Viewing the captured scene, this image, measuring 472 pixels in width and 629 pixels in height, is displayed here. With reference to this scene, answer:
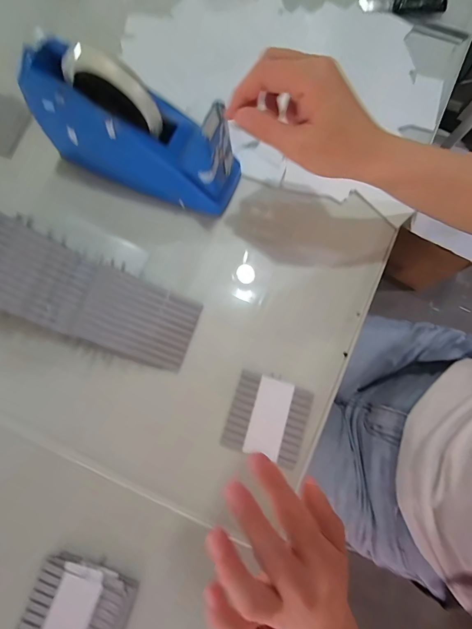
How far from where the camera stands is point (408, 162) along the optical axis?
254mm

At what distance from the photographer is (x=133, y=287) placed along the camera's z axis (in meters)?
0.328

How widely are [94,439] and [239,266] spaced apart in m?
0.241

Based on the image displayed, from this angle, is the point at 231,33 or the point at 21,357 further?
the point at 231,33

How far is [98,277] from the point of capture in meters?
0.320

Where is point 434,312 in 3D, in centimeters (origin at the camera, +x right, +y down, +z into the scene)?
(74.8, -0.9, 116.3)

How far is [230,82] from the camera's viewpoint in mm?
447

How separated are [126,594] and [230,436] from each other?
0.161 m

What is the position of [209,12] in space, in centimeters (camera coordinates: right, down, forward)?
(-3.5, -40.7, 41.5)

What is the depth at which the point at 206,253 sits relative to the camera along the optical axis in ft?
1.163

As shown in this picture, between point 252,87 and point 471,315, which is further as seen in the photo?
point 471,315

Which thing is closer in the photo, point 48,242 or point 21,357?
point 48,242

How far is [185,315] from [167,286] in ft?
0.122

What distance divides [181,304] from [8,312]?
16.4cm

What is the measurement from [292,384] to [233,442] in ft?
0.277

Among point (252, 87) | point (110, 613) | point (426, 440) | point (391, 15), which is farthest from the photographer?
point (391, 15)

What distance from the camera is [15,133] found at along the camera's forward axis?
15.03 inches

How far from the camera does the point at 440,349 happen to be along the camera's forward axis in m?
0.426

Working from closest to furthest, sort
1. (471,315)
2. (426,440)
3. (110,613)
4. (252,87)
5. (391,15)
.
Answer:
(252,87)
(110,613)
(426,440)
(391,15)
(471,315)

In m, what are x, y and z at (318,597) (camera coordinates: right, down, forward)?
(0.050, 0.173, 0.188)

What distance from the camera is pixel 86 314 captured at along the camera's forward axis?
0.313 meters

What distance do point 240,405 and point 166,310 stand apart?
0.416 feet

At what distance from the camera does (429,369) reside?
40.4 cm
